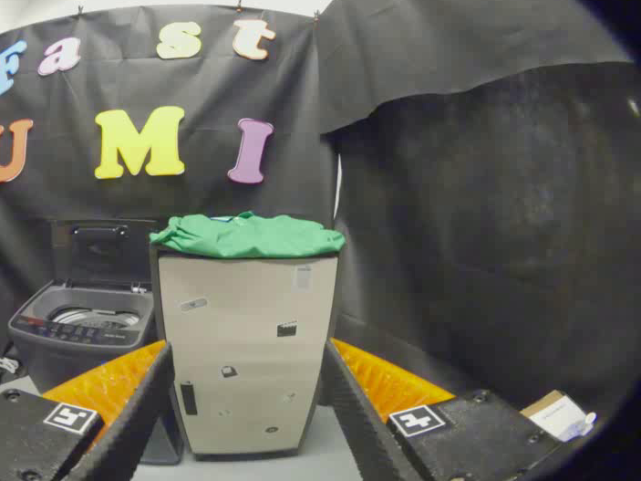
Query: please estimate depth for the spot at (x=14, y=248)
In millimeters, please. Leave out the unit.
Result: 778
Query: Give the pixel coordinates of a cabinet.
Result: (x=248, y=355)
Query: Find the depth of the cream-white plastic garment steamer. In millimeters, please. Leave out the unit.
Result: cream-white plastic garment steamer not found
